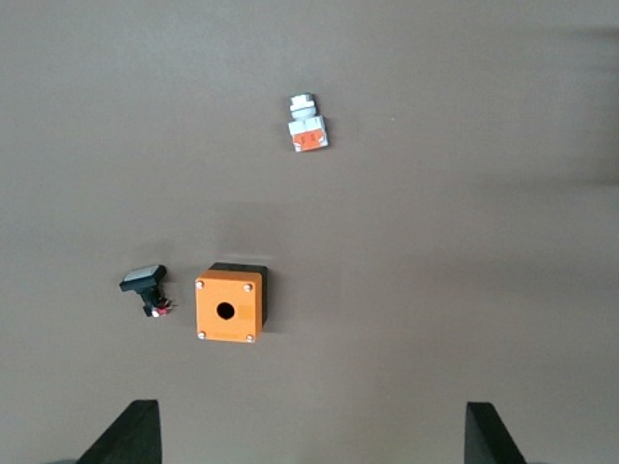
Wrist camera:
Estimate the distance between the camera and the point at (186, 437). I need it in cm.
74.2
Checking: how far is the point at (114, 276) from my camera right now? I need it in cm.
69.9
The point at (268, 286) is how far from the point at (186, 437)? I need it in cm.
26.3
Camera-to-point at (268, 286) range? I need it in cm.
67.0
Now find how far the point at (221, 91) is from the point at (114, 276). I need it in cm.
28.2
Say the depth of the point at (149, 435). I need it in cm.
14.8
